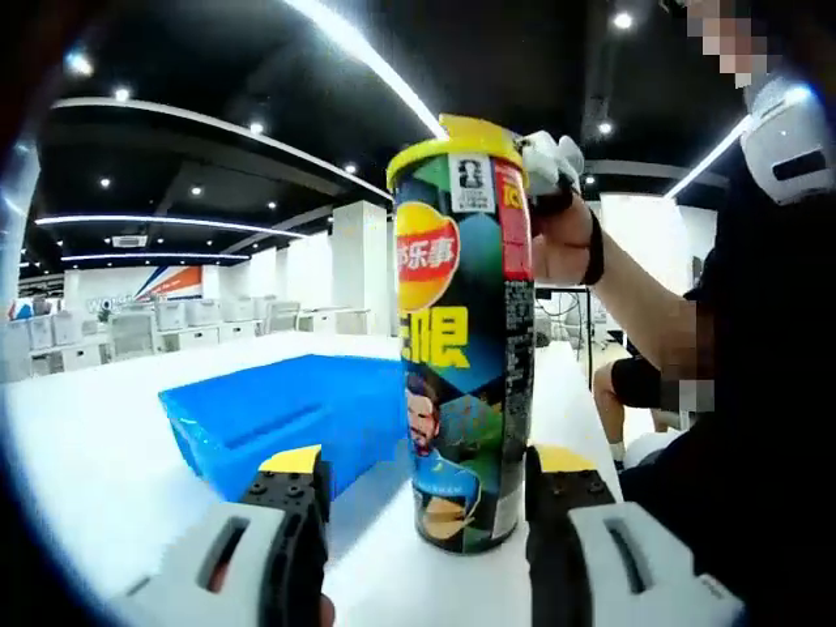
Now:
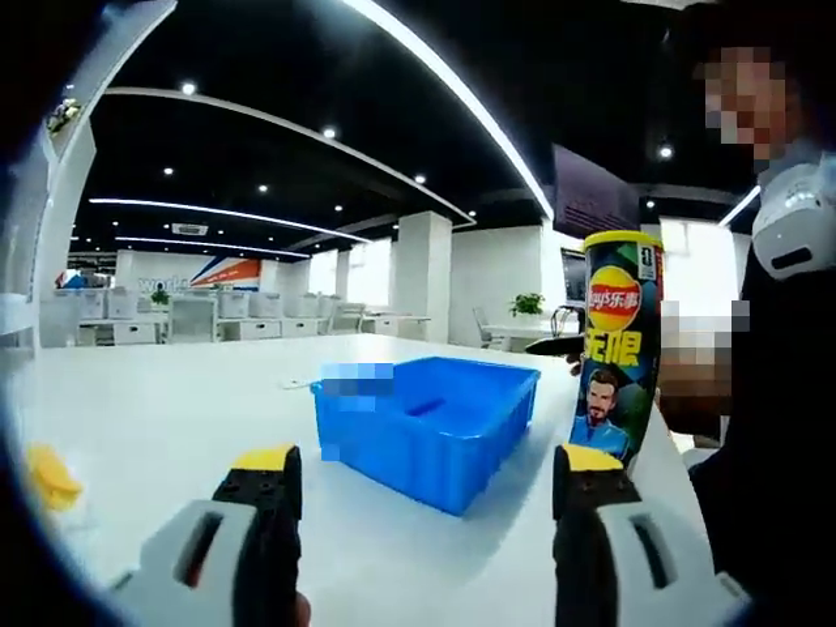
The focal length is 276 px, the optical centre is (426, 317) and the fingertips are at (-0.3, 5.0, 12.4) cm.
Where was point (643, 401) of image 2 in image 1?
[494, 425]
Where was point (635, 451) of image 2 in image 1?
[499, 495]
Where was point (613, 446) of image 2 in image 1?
[453, 487]
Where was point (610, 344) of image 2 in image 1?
[415, 331]
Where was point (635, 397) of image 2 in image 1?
[475, 419]
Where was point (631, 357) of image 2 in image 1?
[453, 352]
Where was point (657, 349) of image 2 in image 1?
[514, 334]
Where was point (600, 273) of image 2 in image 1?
[399, 218]
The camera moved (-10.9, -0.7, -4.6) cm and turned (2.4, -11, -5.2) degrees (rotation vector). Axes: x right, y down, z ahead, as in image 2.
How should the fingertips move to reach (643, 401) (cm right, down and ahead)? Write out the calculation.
Match in image 1: (494, 425)
Lens distortion: too large to triangulate
Depth by eye ≈ 14.2 cm
Right of the camera ≈ 15.1 cm
Down from the camera ≈ 5.9 cm
From the fingertips = (right, down, depth) − fingertips = (15.1, 5.9, 14.2) − (-0.3, 5.0, 12.4) = (15.4, 0.9, 1.8) cm
Between the fingers? no
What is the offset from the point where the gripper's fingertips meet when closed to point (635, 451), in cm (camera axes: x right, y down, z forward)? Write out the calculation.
Match in image 1: (499, 495)
Lens distortion: too large to triangulate
Depth by eye ≈ 14.4 cm
Right of the camera ≈ 15.7 cm
Down from the camera ≈ 10.0 cm
From the fingertips = (right, down, depth) − fingertips = (15.7, 10.0, 14.4) − (-0.3, 5.0, 12.4) = (16.0, 5.0, 2.0) cm
Between the fingers? no
